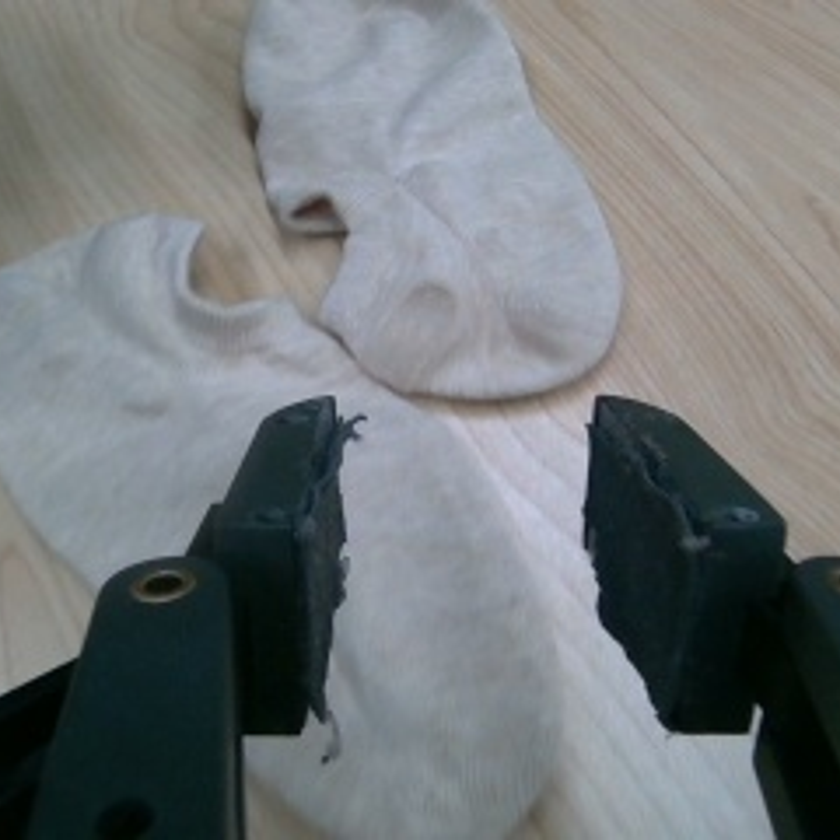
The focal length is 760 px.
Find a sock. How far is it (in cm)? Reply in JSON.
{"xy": [414, 155], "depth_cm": 22.8}
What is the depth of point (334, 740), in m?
0.151
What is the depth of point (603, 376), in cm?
18.7
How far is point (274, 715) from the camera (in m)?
0.077
